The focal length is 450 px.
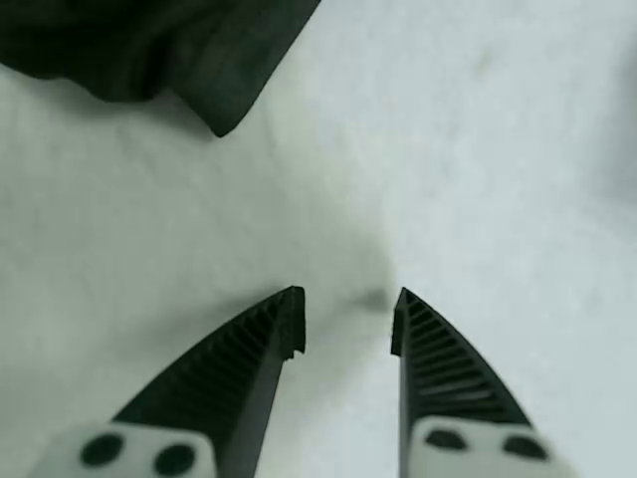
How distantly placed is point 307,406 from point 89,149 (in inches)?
3.64

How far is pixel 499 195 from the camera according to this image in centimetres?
13.1

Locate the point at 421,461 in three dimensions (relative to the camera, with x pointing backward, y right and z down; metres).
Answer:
(-0.070, 0.014, 0.035)

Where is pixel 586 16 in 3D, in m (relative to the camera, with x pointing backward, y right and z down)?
(-0.128, 0.074, -0.064)

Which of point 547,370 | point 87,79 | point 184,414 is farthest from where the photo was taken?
point 547,370

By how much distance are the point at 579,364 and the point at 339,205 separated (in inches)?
3.52

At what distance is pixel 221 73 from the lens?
0.117 m

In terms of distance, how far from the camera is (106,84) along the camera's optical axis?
0.114 meters

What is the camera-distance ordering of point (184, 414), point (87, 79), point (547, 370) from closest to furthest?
1. point (184, 414)
2. point (87, 79)
3. point (547, 370)

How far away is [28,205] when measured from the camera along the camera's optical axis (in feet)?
0.386

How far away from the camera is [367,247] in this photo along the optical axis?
0.421ft

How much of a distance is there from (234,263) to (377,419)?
2.47 inches

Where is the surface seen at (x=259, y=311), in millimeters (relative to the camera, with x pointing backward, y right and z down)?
(-114, -18, 18)

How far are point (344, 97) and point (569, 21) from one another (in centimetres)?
6.8

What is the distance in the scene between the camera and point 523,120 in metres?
0.130

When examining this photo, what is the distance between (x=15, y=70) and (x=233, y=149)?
5.8cm

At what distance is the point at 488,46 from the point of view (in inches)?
4.98

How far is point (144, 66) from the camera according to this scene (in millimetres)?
116

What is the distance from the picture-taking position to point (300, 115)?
0.123m

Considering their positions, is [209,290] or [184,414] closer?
[184,414]

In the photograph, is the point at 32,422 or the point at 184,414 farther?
the point at 32,422

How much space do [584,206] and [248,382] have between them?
109mm

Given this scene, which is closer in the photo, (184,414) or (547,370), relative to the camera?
(184,414)
